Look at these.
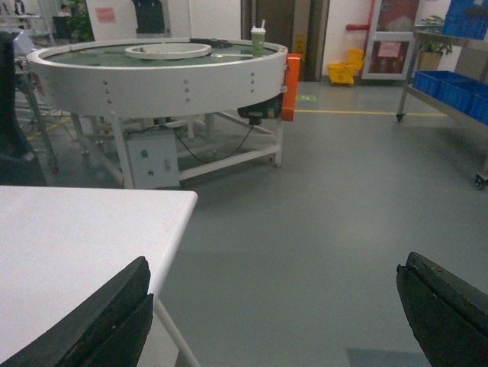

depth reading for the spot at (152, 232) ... 20.6 in
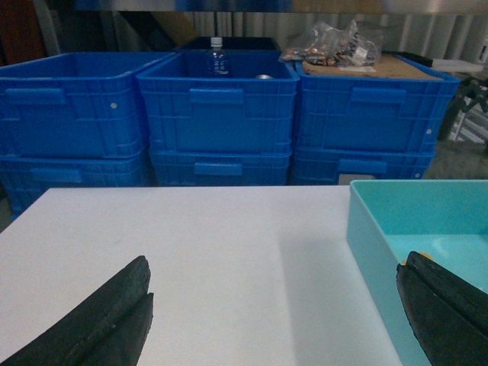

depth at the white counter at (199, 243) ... 19.3 in
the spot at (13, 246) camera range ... 18.9 in
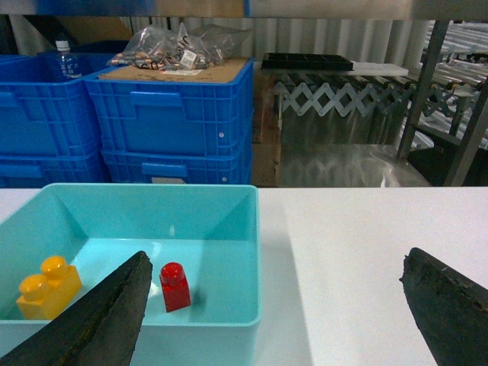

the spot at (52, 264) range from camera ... 14.2 in
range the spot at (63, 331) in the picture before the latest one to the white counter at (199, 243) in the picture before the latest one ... 16.7 in
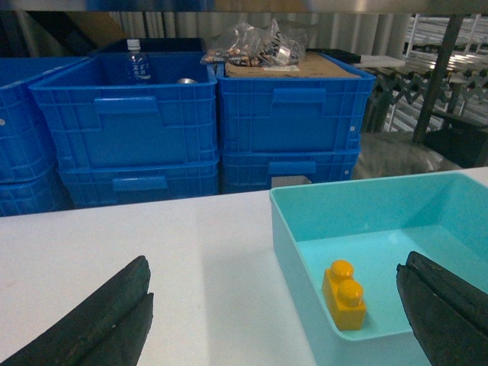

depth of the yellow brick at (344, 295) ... 12.9 in
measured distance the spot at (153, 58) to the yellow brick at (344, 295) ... 32.3 in
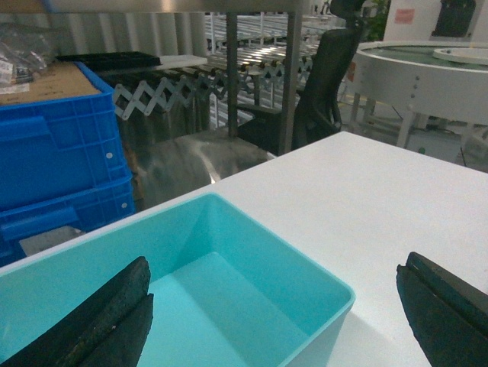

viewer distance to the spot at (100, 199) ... 22.3 in
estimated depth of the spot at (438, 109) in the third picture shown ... 60.5 in
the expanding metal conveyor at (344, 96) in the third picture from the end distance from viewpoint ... 59.4 in
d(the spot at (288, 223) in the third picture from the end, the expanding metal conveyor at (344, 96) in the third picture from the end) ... 46.1 in
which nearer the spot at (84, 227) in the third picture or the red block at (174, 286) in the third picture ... The red block at (174, 286) in the third picture
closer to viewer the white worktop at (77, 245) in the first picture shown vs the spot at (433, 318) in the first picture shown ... The spot at (433, 318) in the first picture shown
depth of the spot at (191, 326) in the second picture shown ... 14.2 in
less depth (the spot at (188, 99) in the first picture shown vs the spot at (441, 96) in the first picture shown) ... The spot at (188, 99) in the first picture shown
